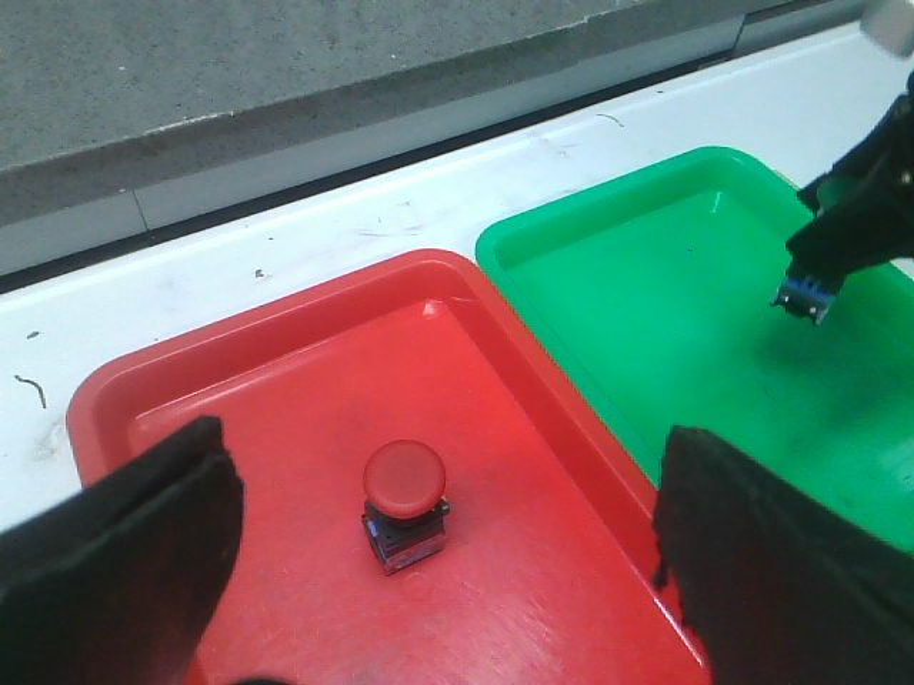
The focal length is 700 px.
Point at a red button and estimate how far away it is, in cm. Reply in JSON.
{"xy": [404, 474], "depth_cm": 32.0}
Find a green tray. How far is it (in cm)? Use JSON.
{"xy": [643, 277], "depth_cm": 51.0}
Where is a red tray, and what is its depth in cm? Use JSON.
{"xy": [404, 348], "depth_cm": 45.9}
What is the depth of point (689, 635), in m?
0.35
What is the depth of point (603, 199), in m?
0.53
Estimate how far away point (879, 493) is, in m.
0.41
